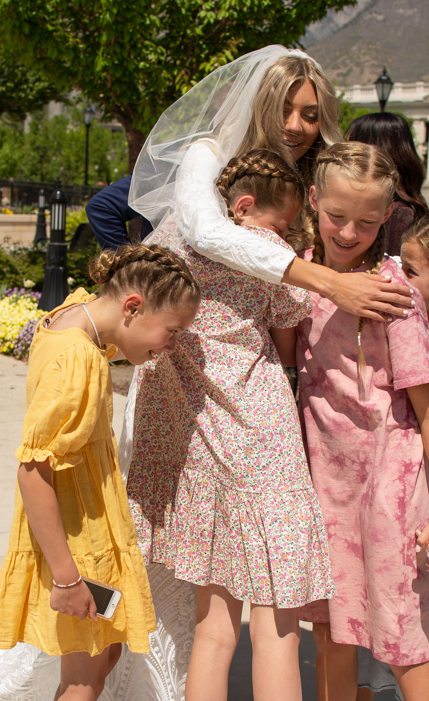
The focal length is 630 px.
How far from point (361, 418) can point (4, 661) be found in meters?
1.55

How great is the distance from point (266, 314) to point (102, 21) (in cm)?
657

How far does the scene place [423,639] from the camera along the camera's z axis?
176 cm

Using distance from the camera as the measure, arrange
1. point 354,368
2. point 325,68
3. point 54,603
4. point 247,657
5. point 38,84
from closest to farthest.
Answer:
point 54,603 < point 354,368 < point 325,68 < point 247,657 < point 38,84

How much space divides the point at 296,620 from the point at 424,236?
3.92ft

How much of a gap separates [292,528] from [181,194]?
100 centimetres

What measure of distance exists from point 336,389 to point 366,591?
609 mm

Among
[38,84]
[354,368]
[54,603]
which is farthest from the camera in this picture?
[38,84]

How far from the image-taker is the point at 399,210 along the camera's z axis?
2750 mm

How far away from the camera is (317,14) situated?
819 centimetres

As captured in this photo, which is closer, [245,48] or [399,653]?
[399,653]

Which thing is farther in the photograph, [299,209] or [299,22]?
[299,22]

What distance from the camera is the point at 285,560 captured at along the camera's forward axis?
1649 mm

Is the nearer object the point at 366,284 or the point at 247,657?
the point at 366,284

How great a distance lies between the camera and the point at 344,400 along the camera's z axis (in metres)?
1.83

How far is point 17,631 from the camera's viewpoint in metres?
1.64

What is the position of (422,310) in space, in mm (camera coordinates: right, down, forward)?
(585, -111, 1754)

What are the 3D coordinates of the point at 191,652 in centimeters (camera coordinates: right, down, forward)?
(-7, 93, 193)

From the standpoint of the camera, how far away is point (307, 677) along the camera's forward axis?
2.54 m

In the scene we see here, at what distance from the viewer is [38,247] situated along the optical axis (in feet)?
43.5

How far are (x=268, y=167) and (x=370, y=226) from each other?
1.08ft

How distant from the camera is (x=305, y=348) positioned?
1930mm

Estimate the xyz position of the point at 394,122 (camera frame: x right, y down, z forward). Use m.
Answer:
(0.83, -1.05, 2.88)
